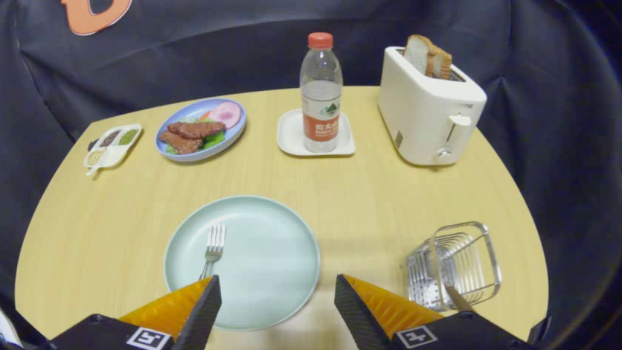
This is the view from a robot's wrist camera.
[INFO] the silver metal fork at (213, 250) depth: 29.5 cm
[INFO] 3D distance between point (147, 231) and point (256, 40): 61.4 cm
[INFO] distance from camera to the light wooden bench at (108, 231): 30.7 cm
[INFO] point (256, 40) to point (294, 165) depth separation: 15.5 cm
